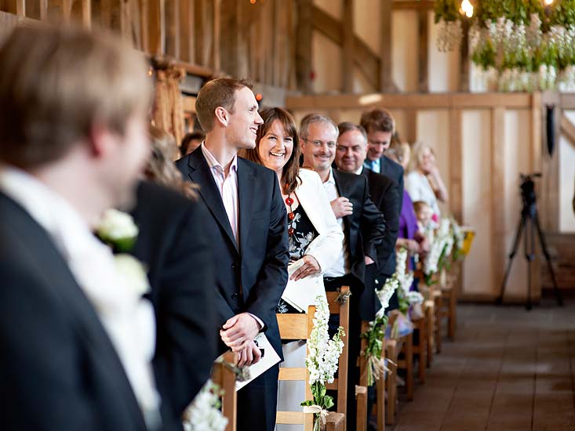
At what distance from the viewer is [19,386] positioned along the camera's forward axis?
4.18ft

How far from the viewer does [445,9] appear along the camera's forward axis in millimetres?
7968

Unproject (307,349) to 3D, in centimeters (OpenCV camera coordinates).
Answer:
(8, 55, 379)

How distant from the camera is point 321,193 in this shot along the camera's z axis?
4444 mm

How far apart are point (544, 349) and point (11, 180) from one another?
785 cm

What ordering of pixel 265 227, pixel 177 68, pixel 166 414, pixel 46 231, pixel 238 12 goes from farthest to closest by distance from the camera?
1. pixel 238 12
2. pixel 177 68
3. pixel 265 227
4. pixel 166 414
5. pixel 46 231

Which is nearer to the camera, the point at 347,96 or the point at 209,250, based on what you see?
the point at 209,250

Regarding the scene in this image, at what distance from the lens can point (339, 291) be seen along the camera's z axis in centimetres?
426

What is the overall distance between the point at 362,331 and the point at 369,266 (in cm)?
36

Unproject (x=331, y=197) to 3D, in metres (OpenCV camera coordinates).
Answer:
(0.23, -0.10, 4.96)

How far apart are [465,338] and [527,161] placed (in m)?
3.12

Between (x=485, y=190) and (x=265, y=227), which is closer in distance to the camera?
(x=265, y=227)

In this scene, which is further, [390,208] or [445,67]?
[445,67]

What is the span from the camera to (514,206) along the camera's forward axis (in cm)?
1146

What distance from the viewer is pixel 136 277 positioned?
5.12 feet

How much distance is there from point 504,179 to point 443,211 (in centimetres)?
83

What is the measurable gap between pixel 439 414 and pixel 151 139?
14.6 ft

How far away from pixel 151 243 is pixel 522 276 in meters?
10.1

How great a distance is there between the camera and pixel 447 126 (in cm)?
1162

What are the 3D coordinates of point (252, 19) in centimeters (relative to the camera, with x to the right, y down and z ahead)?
(-38, -218, 1030)

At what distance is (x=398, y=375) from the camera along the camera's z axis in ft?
24.7

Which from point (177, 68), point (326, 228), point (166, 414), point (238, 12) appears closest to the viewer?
point (166, 414)

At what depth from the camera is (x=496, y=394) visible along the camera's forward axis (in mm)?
6760
